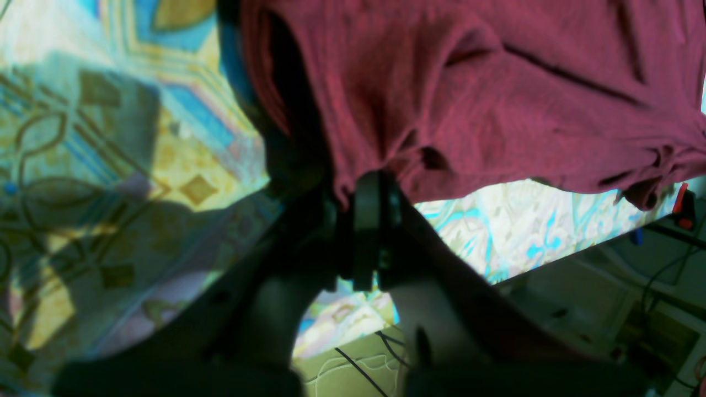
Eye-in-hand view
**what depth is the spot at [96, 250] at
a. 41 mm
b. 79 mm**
b.

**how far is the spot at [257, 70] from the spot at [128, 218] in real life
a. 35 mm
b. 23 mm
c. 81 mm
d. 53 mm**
d.

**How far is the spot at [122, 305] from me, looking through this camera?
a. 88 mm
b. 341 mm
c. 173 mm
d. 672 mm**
a.

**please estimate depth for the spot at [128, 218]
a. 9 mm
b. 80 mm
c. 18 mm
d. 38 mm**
b.

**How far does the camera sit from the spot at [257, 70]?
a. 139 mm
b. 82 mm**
b.

